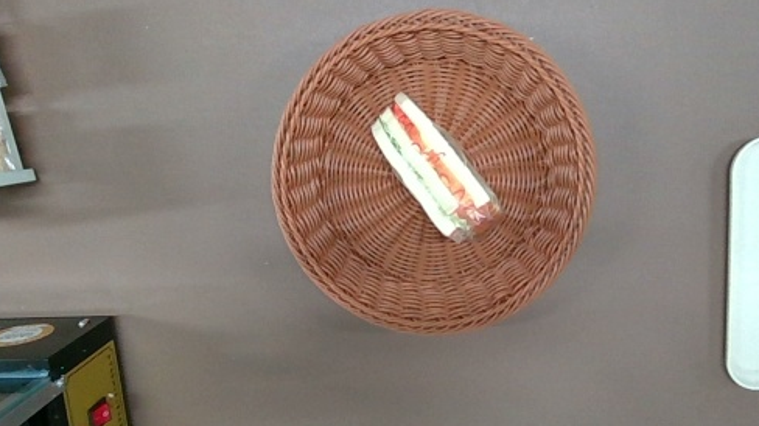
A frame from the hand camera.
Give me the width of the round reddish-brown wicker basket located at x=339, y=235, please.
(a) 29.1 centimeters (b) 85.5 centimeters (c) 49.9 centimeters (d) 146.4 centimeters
a
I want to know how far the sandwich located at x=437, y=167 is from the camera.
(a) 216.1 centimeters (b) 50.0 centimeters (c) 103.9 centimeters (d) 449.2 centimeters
b
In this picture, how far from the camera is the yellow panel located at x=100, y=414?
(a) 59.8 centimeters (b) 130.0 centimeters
a
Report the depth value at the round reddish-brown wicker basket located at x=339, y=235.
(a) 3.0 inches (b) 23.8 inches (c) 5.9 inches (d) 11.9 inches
b
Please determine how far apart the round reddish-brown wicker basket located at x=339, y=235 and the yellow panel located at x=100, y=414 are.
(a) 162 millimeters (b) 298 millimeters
b
